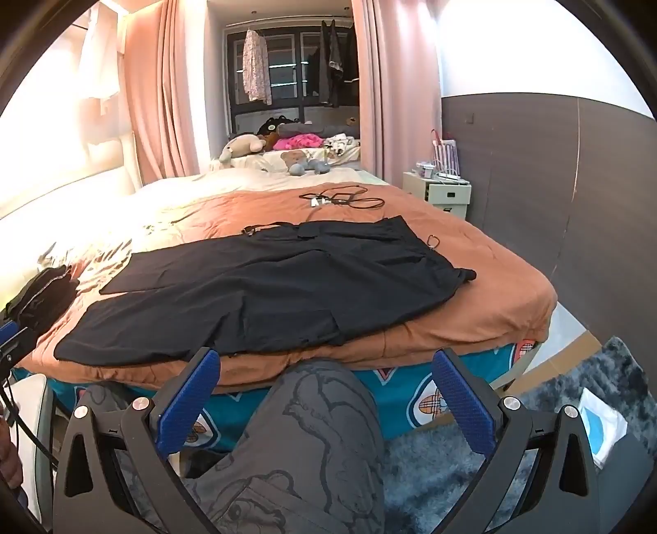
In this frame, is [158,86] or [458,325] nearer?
[458,325]

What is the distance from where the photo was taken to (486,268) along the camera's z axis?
0.476m

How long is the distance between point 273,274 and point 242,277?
0.057 m

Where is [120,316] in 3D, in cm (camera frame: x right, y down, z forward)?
(-36.7, 6.6, 35.0)

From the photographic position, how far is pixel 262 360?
11.94 inches

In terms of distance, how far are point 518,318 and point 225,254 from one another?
627 millimetres

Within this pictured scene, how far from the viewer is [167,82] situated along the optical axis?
1.044 metres

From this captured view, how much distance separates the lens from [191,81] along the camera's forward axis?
1.160 meters

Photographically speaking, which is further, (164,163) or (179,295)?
(164,163)

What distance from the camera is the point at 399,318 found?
343 millimetres

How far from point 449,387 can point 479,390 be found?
1.9cm

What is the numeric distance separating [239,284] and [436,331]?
324 millimetres

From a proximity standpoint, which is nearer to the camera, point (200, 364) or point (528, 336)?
point (200, 364)

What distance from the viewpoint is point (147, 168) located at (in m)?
1.402

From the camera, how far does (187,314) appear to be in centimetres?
36.4

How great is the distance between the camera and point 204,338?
31.4 centimetres

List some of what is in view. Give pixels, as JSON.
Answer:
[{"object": "shaggy grey rug", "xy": [452, 473]}, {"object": "white nightstand", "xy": [446, 193]}]

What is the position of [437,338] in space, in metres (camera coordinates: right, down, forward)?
(0.158, 0.087, 0.352)
